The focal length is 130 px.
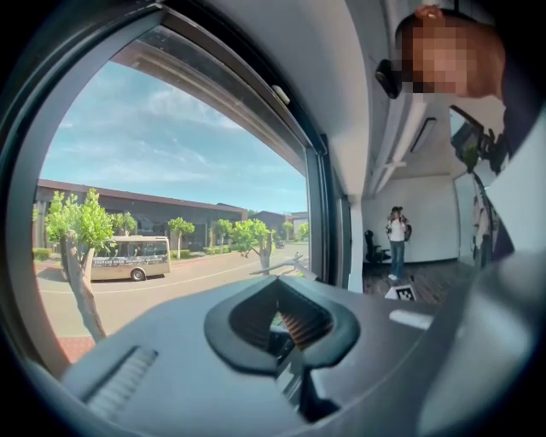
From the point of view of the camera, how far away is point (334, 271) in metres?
0.585

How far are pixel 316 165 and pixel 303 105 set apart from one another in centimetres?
29.4

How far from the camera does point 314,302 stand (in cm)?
6.8

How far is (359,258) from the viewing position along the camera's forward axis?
2.190 metres

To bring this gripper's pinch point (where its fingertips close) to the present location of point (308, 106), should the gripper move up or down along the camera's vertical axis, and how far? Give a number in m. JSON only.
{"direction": "up", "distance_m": 0.506}

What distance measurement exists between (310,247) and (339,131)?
61.7 centimetres

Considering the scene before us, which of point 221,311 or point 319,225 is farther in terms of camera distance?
point 319,225

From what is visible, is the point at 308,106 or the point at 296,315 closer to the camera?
the point at 296,315

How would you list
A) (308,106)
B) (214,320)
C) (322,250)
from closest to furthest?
(214,320) → (308,106) → (322,250)

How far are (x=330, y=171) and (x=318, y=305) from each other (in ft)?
2.257

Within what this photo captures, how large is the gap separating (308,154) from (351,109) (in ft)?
0.971

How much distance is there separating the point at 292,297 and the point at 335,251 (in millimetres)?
592

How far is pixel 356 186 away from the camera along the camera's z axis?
4.382 ft

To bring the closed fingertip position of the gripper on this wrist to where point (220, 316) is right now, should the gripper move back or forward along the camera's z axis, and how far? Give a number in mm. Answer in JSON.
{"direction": "back", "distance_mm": 57}

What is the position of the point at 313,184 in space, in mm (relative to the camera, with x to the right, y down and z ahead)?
(194, -165, 624)

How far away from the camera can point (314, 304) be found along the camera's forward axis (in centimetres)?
6.7

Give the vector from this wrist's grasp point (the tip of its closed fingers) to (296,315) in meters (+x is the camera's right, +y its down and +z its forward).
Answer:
(0.008, 0.020, -0.027)

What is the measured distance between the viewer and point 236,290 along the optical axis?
3.05 inches

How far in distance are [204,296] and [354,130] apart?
814 mm

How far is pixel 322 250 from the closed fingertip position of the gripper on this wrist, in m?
0.548

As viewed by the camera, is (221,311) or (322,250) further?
(322,250)

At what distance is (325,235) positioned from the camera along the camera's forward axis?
1.967 ft

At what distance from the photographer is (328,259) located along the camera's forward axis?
1.939 feet

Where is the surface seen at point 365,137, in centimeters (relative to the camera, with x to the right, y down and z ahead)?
(50.4, -44.5, 56.7)

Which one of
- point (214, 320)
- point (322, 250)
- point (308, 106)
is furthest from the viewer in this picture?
point (322, 250)

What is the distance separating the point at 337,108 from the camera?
16.48 inches

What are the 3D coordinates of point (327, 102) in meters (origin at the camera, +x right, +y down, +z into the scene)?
(0.209, -0.460, 0.397)
